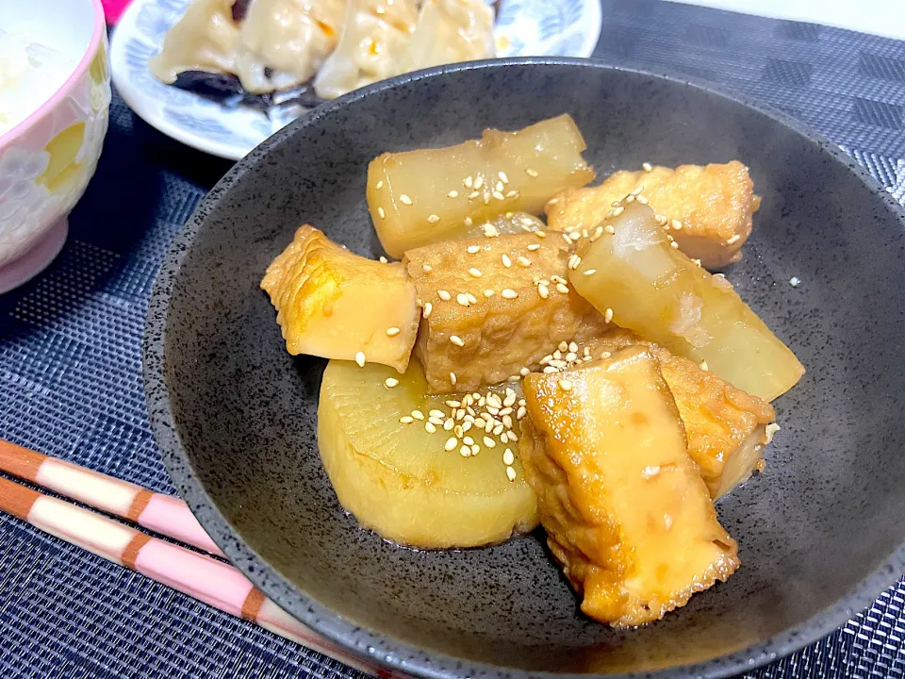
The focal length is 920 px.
the fried tofu piece located at (621, 489) observed depth: 6.9in
sensor-to-spot at (593, 96) distance: 9.8in
dist the spot at (480, 75) to the fried tofu piece located at (621, 489): 5.0in
